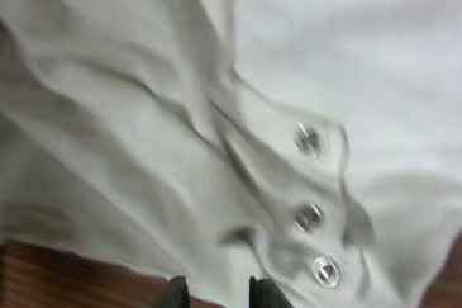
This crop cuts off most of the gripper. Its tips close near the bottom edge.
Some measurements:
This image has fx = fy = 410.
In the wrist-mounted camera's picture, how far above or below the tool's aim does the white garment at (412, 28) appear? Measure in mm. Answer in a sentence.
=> In the gripper's frame, the white garment sits relative to its pointing line, up or down, at 51 mm up.
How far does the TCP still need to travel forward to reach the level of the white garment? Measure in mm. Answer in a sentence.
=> In the gripper's forward direction, the gap from the tips to the white garment measures 59 mm.
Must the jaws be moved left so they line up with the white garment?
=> No
